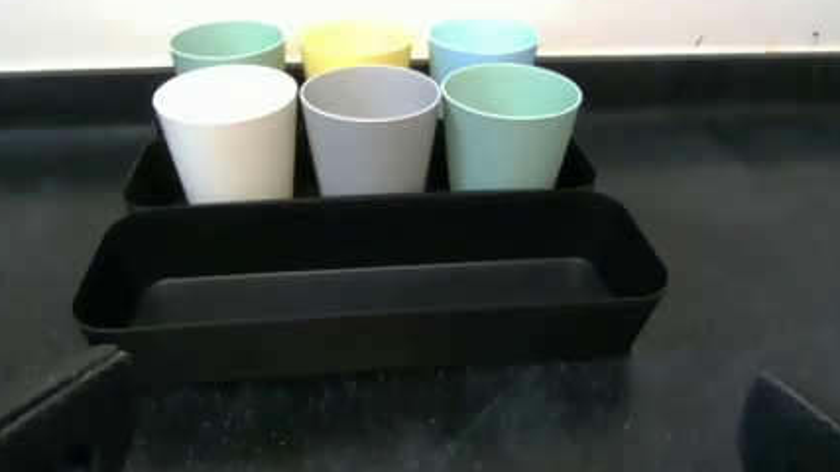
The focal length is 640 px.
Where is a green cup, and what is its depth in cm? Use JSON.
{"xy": [494, 142], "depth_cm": 33.0}
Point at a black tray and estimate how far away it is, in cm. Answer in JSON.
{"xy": [329, 286], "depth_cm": 33.8}
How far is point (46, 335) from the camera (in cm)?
31.0
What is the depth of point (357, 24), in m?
0.45
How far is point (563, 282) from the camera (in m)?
0.34
